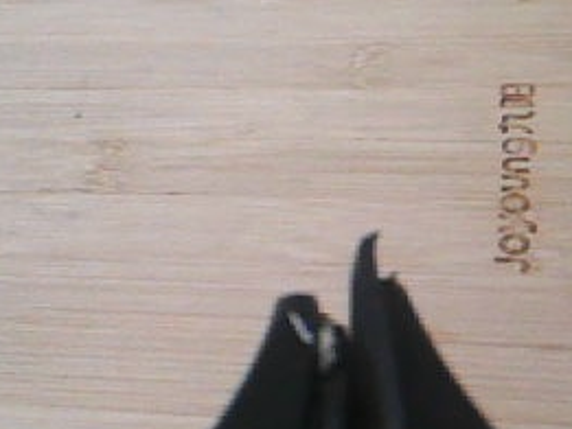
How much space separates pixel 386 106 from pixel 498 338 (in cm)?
8.6

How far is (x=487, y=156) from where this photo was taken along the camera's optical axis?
293mm

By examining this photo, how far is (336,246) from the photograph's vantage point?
28.1cm

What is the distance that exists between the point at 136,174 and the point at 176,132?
1.9 centimetres

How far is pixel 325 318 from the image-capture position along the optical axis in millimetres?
106

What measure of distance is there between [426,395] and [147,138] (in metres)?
0.24

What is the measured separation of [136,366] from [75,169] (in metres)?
0.07

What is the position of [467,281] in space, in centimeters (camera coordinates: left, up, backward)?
(-4.4, -1.6, -26.6)

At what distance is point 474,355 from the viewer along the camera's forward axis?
25.3 centimetres

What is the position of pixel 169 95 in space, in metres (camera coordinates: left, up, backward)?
(0.036, 0.037, -0.331)

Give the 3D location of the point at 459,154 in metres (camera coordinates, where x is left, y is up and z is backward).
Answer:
(-0.048, 0.016, -0.295)

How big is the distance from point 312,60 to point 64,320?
0.11m

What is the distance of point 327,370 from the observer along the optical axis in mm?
96

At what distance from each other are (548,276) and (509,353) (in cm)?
2.4

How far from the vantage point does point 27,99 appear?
1.120 ft

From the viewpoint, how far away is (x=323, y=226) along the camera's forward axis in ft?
0.94

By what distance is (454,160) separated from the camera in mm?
294

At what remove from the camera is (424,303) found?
0.26 meters
